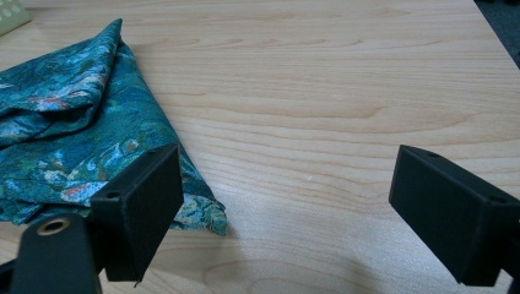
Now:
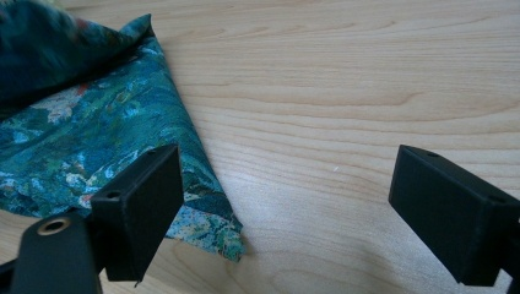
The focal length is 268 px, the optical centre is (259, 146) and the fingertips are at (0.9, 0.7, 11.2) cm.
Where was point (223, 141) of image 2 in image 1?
[199, 151]
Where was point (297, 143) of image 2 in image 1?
[272, 153]
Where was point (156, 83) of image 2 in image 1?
[131, 84]
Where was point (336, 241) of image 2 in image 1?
[311, 248]
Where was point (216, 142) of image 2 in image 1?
[192, 152]
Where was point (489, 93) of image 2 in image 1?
[444, 109]
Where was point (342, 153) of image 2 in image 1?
[316, 163]
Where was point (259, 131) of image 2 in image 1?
[235, 141]
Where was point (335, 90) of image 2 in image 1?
[308, 102]
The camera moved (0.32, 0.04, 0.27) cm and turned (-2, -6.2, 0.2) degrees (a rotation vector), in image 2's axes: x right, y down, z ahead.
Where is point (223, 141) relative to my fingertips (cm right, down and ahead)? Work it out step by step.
Match in image 1: (199, 151)
Lens distortion: small
Without the rotation = (199, 151) rotated by (2, 6.2, -0.2) degrees = (229, 142)
Parallax in x = 229 - 223 = 6 px, too small to triangulate
Depth ~ 17.5 cm
Right of the camera = (x - centre x) * depth / focal length = (223 - 259) * 17.5 / 268 = -2.4 cm
Down from the camera = (y - centre y) * depth / focal length = (141 - 146) * 17.5 / 268 = -0.3 cm
Offset = (right, down, depth) - fingertips = (-2.4, -0.3, 17.5) - (0.9, 0.7, 11.2) = (-3.3, -1.0, 6.3) cm
Between the fingers? no
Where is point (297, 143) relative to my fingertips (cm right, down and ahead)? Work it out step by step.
Match in image 1: (272, 153)
Lens distortion: small
Without the rotation = (272, 153) rotated by (2, 6.2, -0.2) degrees = (301, 144)
Parallax in x = 301 - 297 = 4 px, too small to triangulate
Depth ~ 16.0 cm
Right of the camera = (x - centre x) * depth / focal length = (297 - 259) * 16.0 / 268 = 2.3 cm
Down from the camera = (y - centre y) * depth / focal length = (143 - 146) * 16.0 / 268 = -0.2 cm
Offset = (right, down, depth) - fingertips = (2.3, -0.2, 16.0) - (0.9, 0.7, 11.2) = (1.4, -0.9, 4.8) cm
Between the fingers? no
